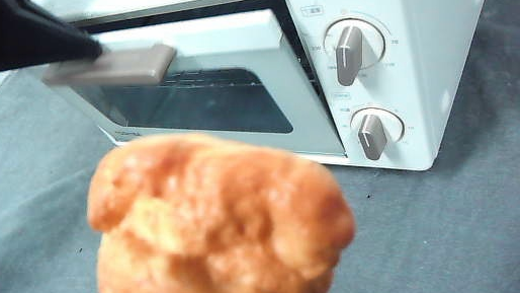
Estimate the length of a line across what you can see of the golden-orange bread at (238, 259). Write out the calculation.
Real size ≈ 4.6 cm
Endpoints: (88, 219), (329, 284)
Size in pixels = √((329 − 88)² + (284 − 219)²) = 250 px
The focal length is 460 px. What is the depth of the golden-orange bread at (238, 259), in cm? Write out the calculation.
Distance = focal length × real size ÷ size in pixels = 460 × 4.6 ÷ 250 = 8.5 cm
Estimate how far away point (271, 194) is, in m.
0.079
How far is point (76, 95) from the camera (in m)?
0.509
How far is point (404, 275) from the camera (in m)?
0.343
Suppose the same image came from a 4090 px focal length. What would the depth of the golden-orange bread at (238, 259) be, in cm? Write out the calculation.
Distance = focal length × real size ÷ size in pixels = 4090 × 4.6 ÷ 250 = 75.3 cm
